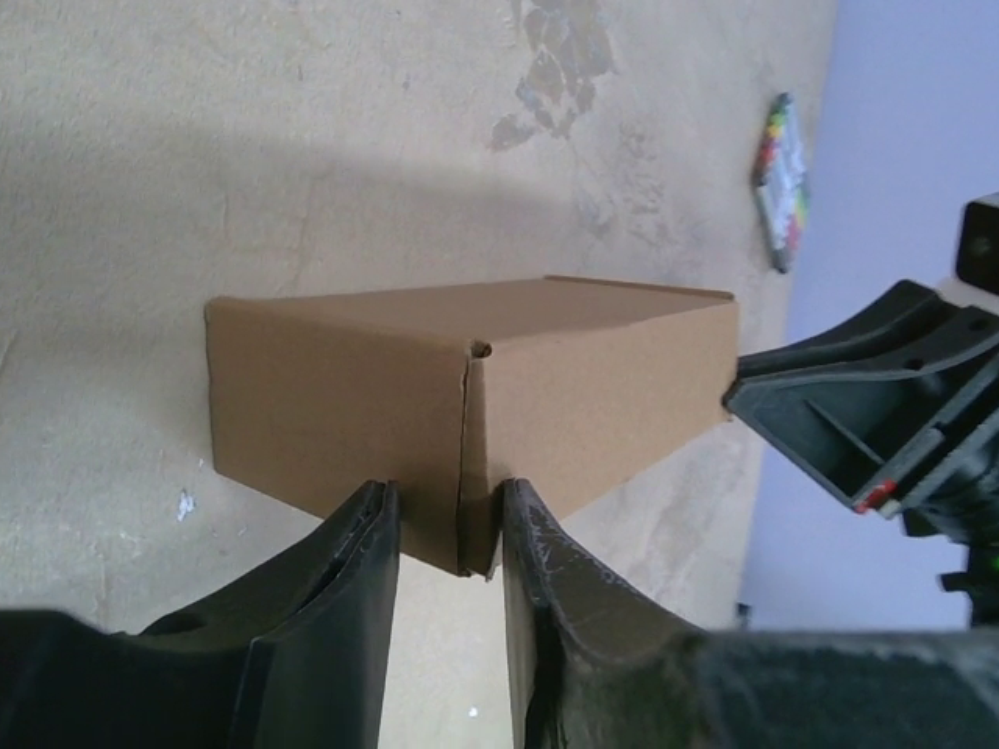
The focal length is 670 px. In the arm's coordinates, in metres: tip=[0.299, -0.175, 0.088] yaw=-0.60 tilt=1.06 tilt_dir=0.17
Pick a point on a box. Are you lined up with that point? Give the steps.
Box: pixel (447, 389)
Where the gripper would land if lowered vertically: (447, 494)
Offset right in the picture ≈ -0.005 m
Offset up in the picture ≈ 0.025 m
Picture right, in the arm's axes = (cos(yaw), sin(yaw)) = (cos(-0.60), sin(-0.60)) = (0.825, -0.565)
Picture up, in the arm's axes = (-sin(yaw), cos(yaw)) = (0.565, 0.825)
Move = offset right · picture right + offset up · picture up = -0.005 · (0.825, -0.565) + 0.025 · (0.565, 0.825) = (0.010, 0.023) m
Goal = tip + move = (0.299, -0.175) + (0.010, 0.023) = (0.309, -0.152) m
Length of the move = √(0.010² + 0.023²) = 0.025 m
Lined up (within 0.02 m)? 0.025 ≥ 0.02, so no
